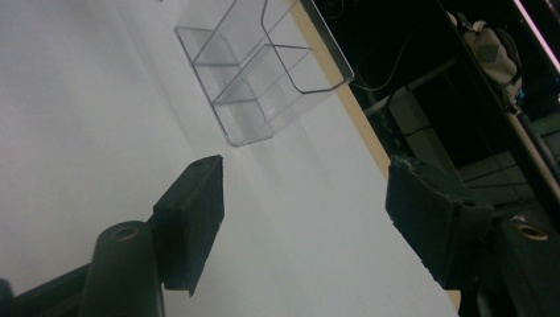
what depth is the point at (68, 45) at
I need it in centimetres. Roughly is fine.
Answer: 19 cm.
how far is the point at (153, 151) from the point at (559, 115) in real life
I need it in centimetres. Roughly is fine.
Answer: 168 cm.
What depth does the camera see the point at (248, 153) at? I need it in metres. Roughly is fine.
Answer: 0.26 m.
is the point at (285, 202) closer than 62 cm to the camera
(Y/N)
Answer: Y.
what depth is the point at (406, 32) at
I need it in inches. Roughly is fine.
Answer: 59 in.
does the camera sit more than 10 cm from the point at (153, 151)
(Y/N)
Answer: Y.
